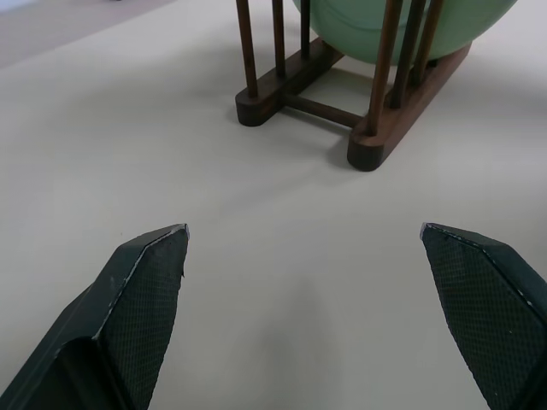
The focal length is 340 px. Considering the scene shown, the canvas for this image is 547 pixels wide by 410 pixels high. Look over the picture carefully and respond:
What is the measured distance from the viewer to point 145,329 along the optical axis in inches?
2.78

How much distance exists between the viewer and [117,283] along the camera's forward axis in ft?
0.211

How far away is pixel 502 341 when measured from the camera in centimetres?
6.7

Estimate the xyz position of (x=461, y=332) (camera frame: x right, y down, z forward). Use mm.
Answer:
(46, 32, 83)

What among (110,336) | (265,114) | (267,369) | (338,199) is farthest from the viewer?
(265,114)

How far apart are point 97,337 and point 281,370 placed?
0.094 meters

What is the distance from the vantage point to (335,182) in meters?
0.208

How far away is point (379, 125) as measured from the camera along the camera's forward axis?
214mm

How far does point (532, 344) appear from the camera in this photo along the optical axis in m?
0.060

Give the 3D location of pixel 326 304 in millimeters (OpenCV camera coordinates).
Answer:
(23, 44, 151)

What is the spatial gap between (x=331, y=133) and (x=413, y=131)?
2.27 inches

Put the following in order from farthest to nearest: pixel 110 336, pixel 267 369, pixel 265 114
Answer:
pixel 265 114 → pixel 267 369 → pixel 110 336

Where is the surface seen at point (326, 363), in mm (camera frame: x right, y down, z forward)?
(21, 63, 134)

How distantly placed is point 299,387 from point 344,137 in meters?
0.164

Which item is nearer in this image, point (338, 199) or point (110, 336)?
point (110, 336)

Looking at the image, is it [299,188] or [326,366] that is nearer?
[326,366]

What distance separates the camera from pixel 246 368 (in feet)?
0.428

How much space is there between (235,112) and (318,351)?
195mm

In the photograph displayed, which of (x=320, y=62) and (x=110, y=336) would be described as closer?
(x=110, y=336)

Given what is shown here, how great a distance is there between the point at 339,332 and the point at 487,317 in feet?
0.256

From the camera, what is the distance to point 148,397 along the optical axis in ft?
0.230

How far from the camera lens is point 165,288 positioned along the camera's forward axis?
8.2 cm
